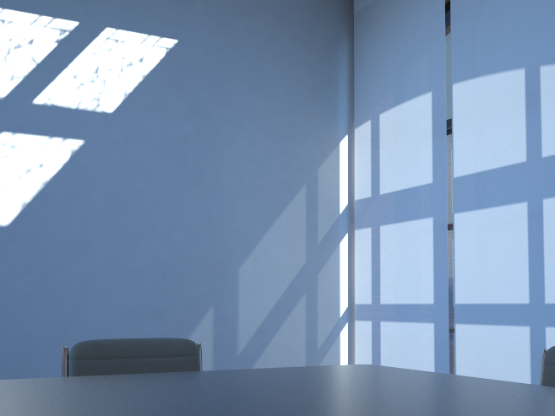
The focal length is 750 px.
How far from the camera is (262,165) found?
6.05m

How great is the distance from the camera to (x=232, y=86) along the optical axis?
6012 millimetres

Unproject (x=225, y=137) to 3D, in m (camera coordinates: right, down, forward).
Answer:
(-0.40, -0.55, 5.93)

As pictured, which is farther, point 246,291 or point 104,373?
point 246,291

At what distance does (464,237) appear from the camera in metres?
4.99

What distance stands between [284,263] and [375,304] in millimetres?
802

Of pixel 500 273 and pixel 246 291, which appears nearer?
pixel 500 273

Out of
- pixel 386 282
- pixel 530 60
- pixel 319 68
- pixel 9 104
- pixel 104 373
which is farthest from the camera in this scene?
pixel 319 68

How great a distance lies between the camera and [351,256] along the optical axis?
6326 mm

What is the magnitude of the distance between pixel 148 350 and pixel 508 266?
2.55m

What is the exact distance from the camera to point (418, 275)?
5.41 m

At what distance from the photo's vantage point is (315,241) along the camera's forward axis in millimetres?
6185

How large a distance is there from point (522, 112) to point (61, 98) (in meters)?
3.14

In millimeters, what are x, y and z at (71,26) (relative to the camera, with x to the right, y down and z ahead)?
(-1461, -1287, 5502)

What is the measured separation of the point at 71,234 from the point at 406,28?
2922mm

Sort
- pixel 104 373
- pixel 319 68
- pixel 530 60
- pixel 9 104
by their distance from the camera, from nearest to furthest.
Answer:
pixel 104 373 < pixel 530 60 < pixel 9 104 < pixel 319 68

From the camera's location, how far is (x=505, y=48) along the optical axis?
4766 mm

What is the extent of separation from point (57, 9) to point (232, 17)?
135 cm

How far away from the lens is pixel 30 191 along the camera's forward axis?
206 inches

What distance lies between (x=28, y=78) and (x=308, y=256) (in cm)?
249

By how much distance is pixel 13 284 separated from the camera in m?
5.12

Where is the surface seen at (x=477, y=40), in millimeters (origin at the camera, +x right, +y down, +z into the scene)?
(1342, -1119, 5017)
